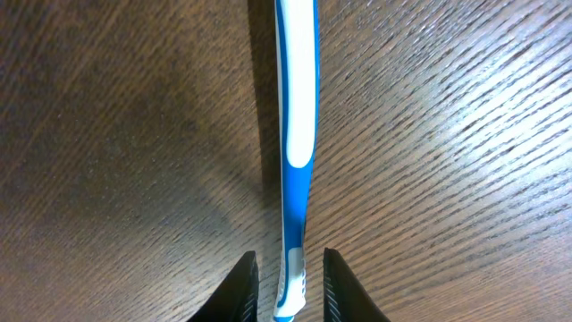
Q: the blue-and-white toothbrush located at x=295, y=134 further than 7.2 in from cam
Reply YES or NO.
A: NO.
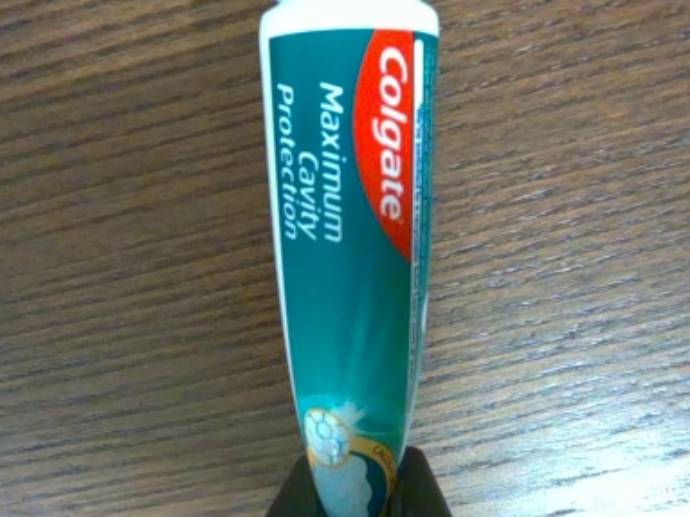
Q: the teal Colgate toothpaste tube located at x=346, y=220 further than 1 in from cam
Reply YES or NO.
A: YES.
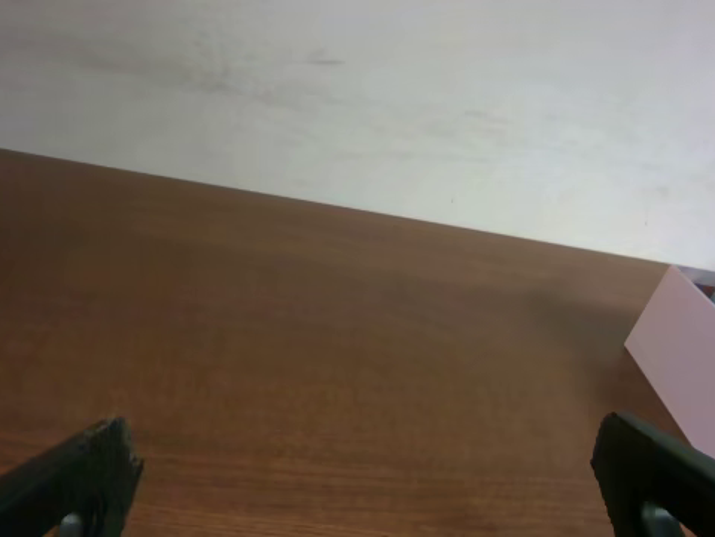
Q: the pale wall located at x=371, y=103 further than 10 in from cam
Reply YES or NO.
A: YES.
